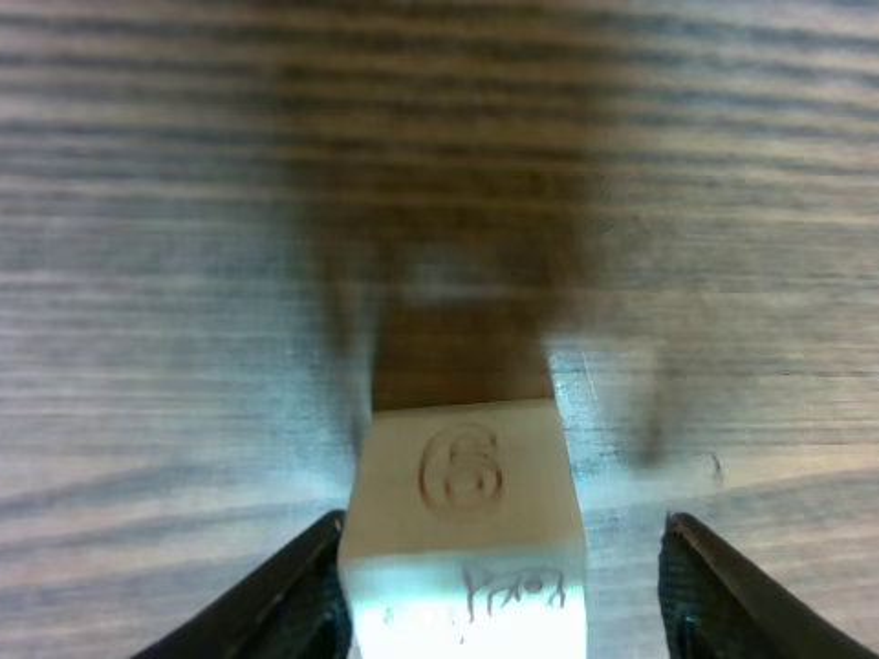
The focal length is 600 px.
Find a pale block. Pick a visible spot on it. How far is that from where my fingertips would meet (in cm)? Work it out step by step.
Where the fingertips would meet: at (504, 545), depth ≈ 9.5 cm
Pale block: at (464, 529), depth ≈ 7.7 cm
Ahead = object depth - fingertip depth = 7.7 - 9.5 = -1.8 cm
Right of the fingertips ≈ -0.5 cm
Down from the fingertips ≈ -0.9 cm
Distance = sqrt(ahead^2 + right^2 + down^2) = sqrt((-1.8)^2 + (-0.5)^2 + (-0.9)^2) = 2.1 cm
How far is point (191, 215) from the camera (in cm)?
8.0
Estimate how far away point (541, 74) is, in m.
0.074
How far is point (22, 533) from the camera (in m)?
0.106
